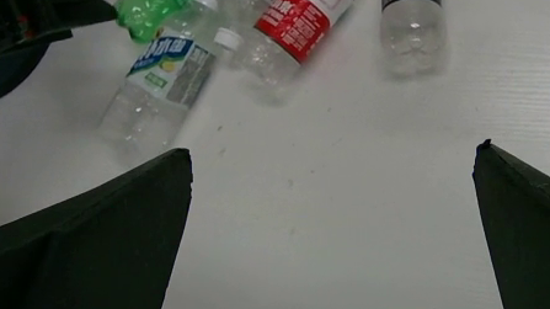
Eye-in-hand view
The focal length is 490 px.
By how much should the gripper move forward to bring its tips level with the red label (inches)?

10.6 inches

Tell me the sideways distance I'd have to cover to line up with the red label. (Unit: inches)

1.9 inches to the left

